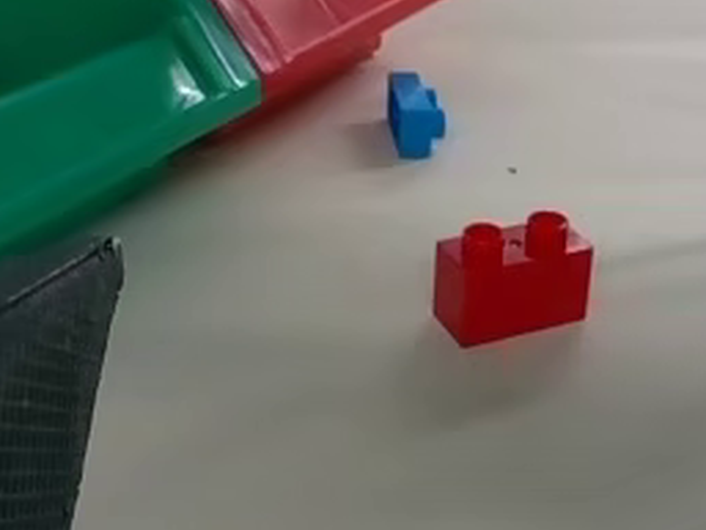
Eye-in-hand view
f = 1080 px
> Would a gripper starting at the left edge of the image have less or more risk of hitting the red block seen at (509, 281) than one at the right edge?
less
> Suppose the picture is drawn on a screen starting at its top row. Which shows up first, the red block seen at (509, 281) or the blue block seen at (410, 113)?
the blue block
